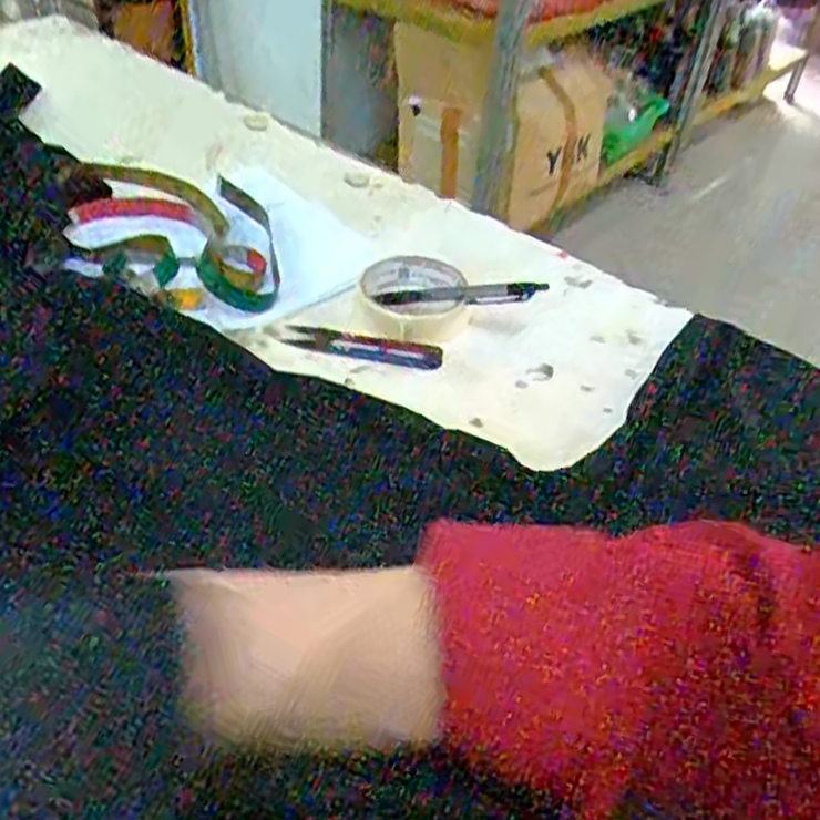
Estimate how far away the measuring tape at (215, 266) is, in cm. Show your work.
Edge pixels: (68, 212), (279, 269)
True size ≈ 17.8 cm
Size in pixels = √((279 - 68)² + (269 - 212)²) = 219 px
Focal length ≈ 830 px
Depth = focal length × true size / size in pixels = 830 × 17.8 / 219 = 67.5 cm
